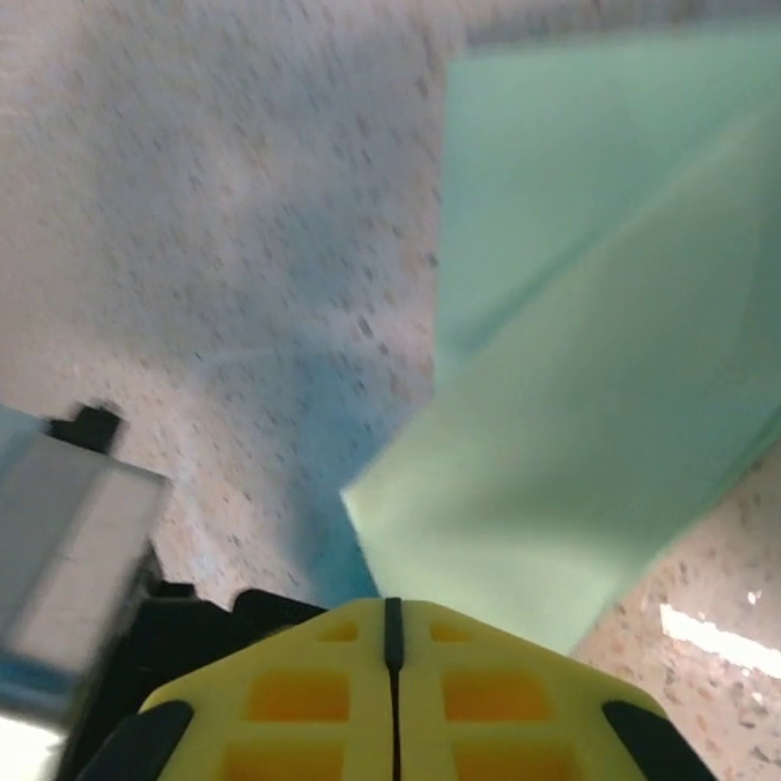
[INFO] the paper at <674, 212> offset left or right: Right 4 cm
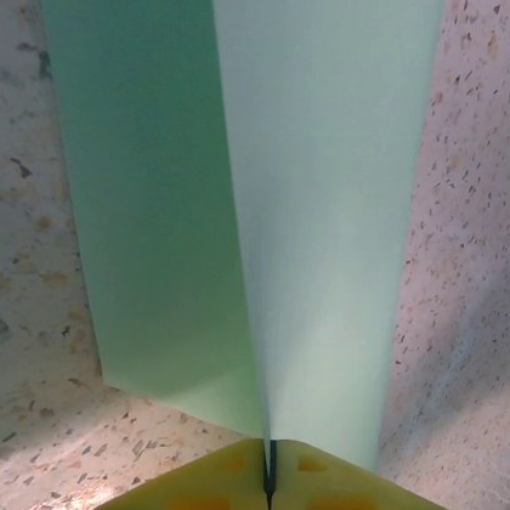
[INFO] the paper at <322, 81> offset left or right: Right 1 cm
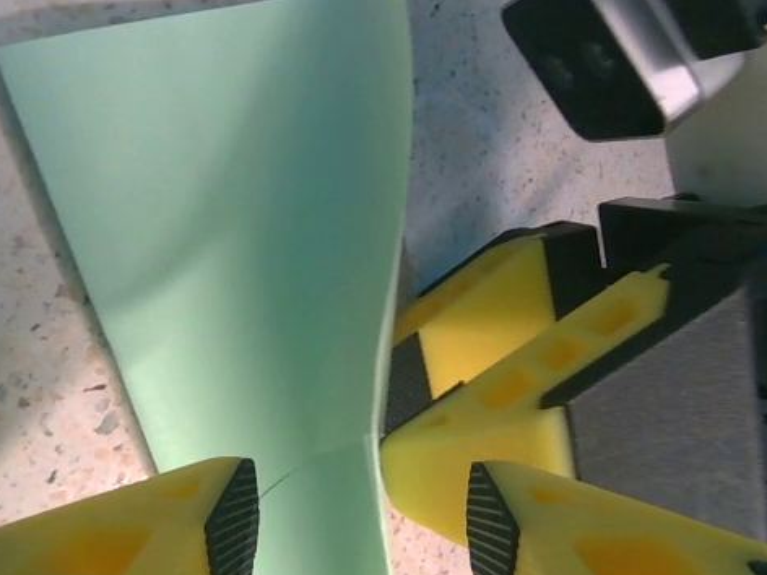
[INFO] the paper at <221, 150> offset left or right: Left 3 cm
